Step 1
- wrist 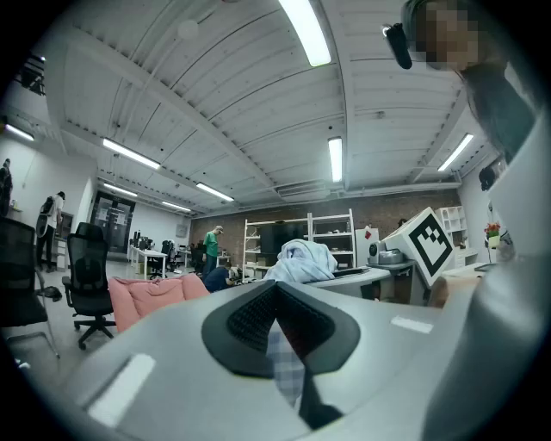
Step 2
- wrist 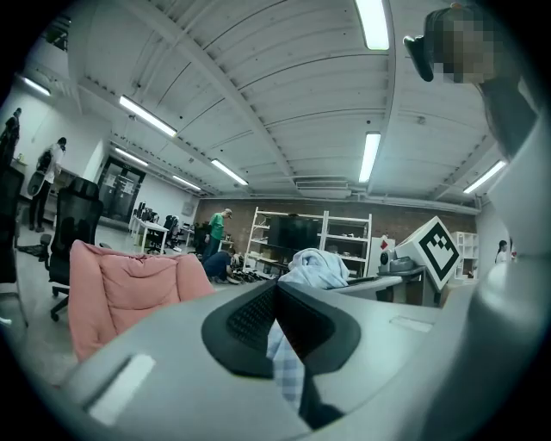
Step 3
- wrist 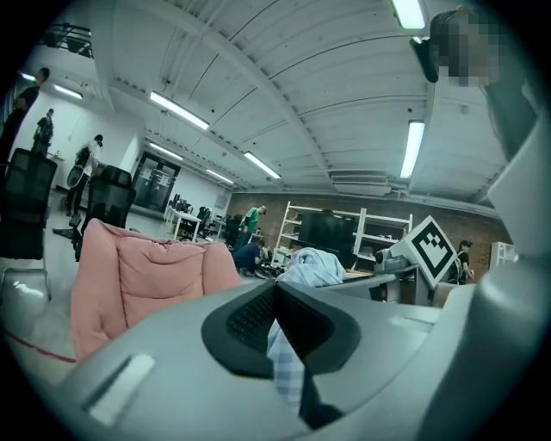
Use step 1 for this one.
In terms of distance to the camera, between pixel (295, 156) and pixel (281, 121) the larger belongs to pixel (295, 156).
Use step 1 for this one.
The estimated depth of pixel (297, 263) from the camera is 14 cm.
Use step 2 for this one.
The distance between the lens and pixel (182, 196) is 469 cm.
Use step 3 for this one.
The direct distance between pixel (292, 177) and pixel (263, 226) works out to 203 cm.
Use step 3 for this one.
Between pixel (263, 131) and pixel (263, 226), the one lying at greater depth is pixel (263, 226).
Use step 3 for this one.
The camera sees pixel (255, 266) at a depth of 256 cm.
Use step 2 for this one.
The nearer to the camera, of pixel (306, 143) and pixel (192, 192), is pixel (306, 143).
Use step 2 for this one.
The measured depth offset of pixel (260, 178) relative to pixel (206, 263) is 149 cm.
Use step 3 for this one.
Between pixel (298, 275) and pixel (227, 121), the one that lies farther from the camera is pixel (227, 121).
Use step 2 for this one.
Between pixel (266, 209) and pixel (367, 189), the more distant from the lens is pixel (266, 209).
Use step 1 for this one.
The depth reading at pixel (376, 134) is 171 cm.
